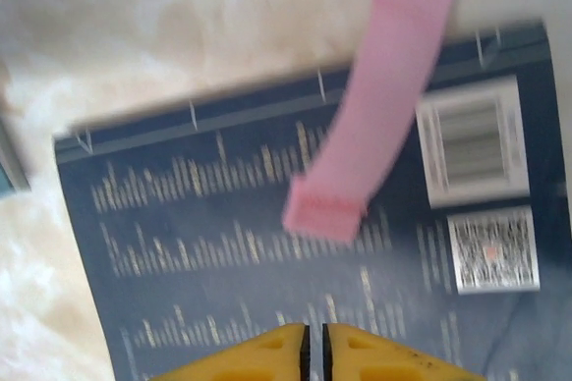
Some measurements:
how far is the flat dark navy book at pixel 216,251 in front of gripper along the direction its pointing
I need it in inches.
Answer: 2.2
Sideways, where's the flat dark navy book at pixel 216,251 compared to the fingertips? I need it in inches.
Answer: left 1.5
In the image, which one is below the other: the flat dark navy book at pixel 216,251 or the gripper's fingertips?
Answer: the gripper's fingertips
